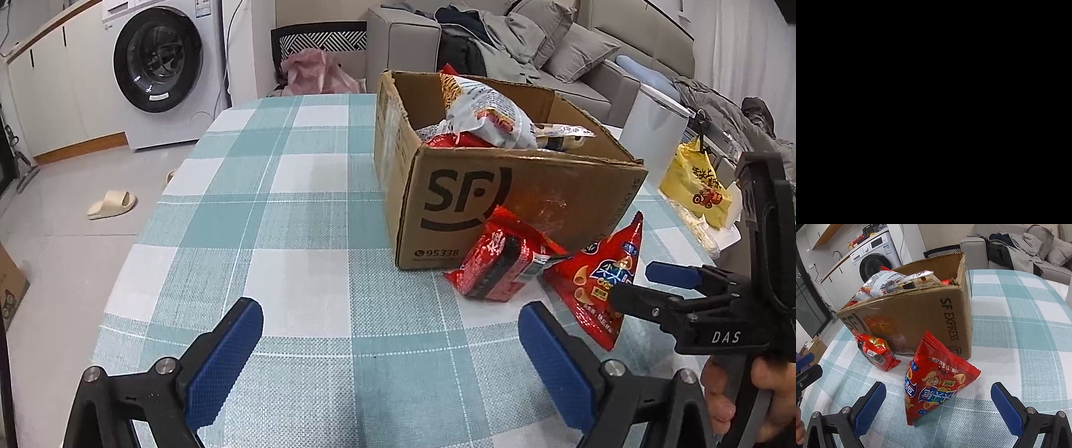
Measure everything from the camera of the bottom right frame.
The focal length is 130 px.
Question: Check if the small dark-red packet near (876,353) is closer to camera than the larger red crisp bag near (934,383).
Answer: no

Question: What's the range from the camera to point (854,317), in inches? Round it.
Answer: Point (854,317) sits about 6 inches away.

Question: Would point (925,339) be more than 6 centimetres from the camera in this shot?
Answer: yes

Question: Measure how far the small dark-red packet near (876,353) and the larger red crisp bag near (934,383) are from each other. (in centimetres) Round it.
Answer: Somewhere around 9 centimetres.

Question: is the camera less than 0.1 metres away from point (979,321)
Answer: no

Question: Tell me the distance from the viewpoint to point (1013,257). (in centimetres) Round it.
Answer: Depth: 68 centimetres.

